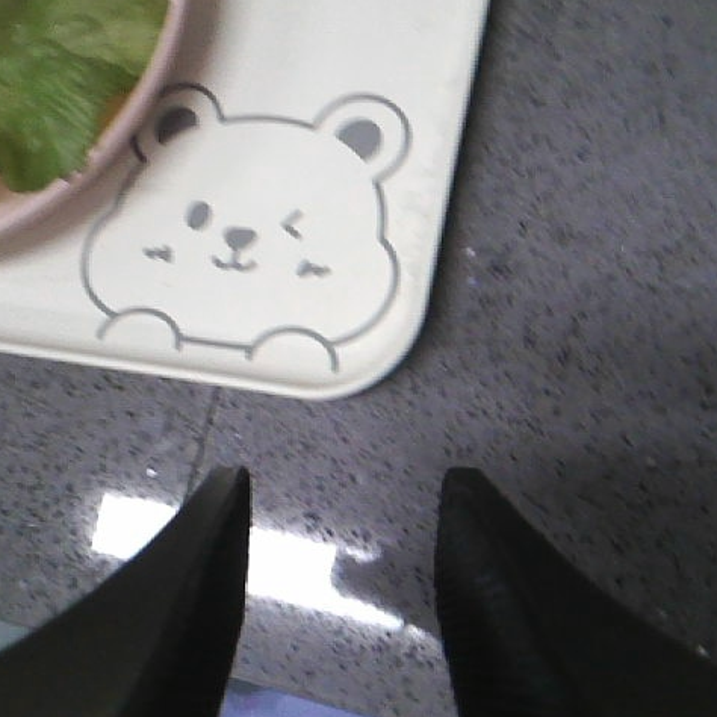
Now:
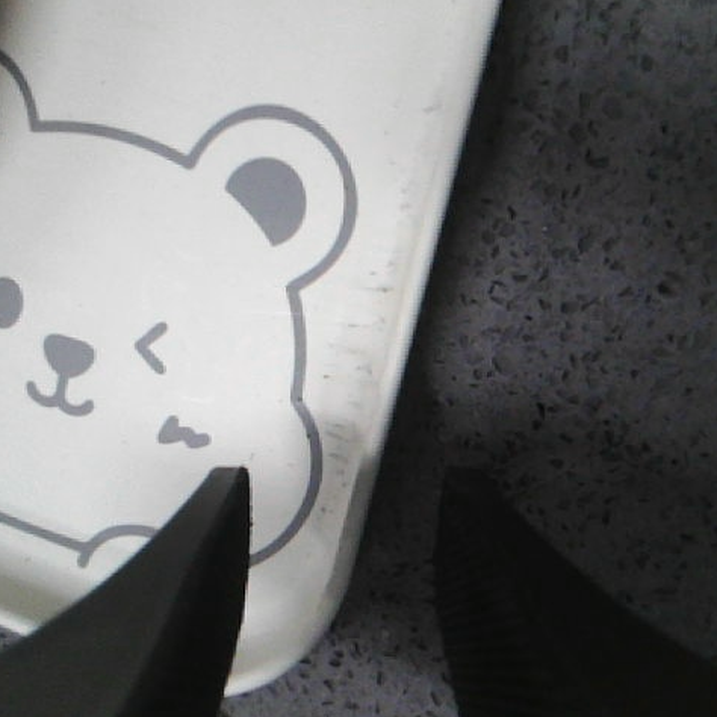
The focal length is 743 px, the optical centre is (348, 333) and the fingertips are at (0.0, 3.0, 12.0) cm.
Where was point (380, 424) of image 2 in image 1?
[433, 242]
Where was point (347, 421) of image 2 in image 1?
[413, 245]
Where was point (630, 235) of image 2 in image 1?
[560, 134]
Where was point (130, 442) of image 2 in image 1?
[281, 280]
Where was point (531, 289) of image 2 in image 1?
[510, 167]
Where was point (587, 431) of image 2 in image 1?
[548, 231]
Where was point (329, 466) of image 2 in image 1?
[403, 270]
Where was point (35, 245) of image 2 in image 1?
[219, 183]
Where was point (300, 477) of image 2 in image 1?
[387, 279]
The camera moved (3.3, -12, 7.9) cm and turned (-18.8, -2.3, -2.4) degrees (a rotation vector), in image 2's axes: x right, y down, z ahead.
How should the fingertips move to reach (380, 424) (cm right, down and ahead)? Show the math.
Same point in image 1: (433, 242)
Lens distortion: small
Without the rotation = (433, 242) rotated by (18.8, 2.3, 2.4) degrees = (484, -22)
Disparity in y = -22 − 424 = -446 px
Pixels from centre = -22 − 333 = -355 px
Depth = (focal length × move down − pixels from centre × move ahead) / disparity = (743 × (-12) − (-355) × 7.9) / (-446) = (-8916 − (-2804.5)) / (-446) = -6111.5 / (-446) = 13.7 cm
Right of the camera = (x − centre x) × depth / focal length = (380 − 348) × 13.7 / 743 = 0.6 cm
Down from the camera = (y − centre y) × depth / focal length = (424 − 333) × 13.7 / 743 = 1.7 cm
Offset = (right, down, depth) − fingertips = (0.6, 1.7, 13.7) − (0.0, 3.0, 12.0) = (0.6, -1.3, 1.7) cm
If I closed now, would that point be between the fingertips? no
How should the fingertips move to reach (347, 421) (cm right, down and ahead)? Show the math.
Same point in image 1: (413, 245)
Lens distortion: small
Without the rotation = (413, 245) rotated by (18.8, 2.3, 2.4) degrees = (461, -19)
Disparity in y = -19 − 421 = -440 px
Pixels from centre = -19 − 333 = -352 px
Depth = (focal length × move down − pixels from centre × move ahead) / disparity = (743 × (-12) − (-352) × 7.9) / (-440) = (-8916 − (-2780.8)) / (-440) = -6135.2 / (-440) = 13.9 cm
Right of the camera = (x − centre x) × depth / focal length = (347 − 348) × 13.9 / 743 = 0.0 cm
Down from the camera = (y − centre y) × depth / focal length = (421 − 333) × 13.9 / 743 = 1.6 cm
Offset = (right, down, depth) − fingertips = (0.0, 1.6, 13.9) − (0.0, 3.0, 12.0) = (0.0, -1.4, 1.9) cm
If I closed now, would that point be between the fingertips? no
